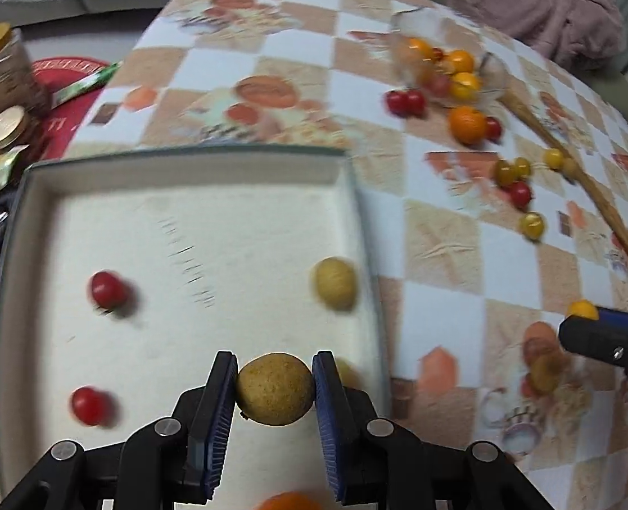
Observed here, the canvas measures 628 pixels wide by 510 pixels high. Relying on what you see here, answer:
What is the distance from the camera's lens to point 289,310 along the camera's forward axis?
197mm

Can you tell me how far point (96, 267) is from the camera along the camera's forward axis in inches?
7.14

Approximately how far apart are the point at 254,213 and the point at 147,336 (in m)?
0.099

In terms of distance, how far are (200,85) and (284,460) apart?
28.1cm

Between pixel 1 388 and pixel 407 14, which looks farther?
pixel 407 14

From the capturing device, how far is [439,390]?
0.655 feet

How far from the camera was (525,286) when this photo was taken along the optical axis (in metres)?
0.243

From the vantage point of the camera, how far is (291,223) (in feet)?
0.714

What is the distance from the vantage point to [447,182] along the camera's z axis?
10.27 inches

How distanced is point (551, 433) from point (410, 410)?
0.142m

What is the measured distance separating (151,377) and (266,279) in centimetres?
8.7

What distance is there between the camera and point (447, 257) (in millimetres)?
235

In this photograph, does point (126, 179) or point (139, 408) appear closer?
point (139, 408)

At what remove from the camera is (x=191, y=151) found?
0.629ft

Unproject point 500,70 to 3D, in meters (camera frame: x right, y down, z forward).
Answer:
(0.199, -0.191, 0.286)

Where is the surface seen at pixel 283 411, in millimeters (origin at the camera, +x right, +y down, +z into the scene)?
(-9, 50, 103)

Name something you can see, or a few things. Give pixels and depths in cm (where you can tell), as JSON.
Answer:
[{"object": "tray", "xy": [182, 158], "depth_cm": 19.4}, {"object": "glass bowl", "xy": [494, 82]}, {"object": "tan longan", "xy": [275, 390], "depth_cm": 10.3}]

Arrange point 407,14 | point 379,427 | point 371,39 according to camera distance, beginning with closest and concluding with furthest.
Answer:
point 379,427 < point 407,14 < point 371,39
